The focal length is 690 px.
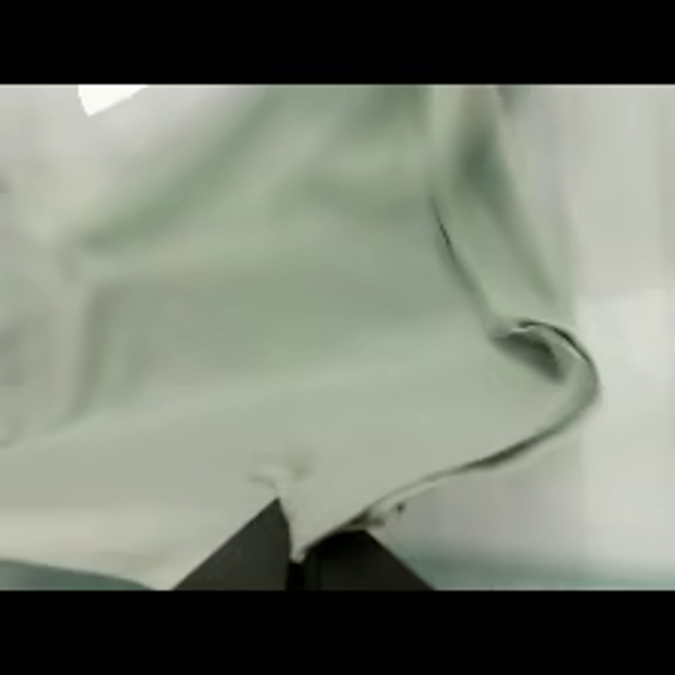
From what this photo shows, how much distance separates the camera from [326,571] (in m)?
0.144

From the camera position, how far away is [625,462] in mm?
324

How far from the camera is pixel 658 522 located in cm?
32.1

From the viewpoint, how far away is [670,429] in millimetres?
314
